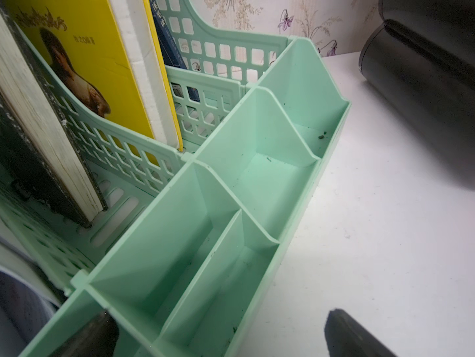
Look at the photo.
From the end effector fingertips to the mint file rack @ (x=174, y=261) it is 6.5 centimetres.
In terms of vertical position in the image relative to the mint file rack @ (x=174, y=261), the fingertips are further down.
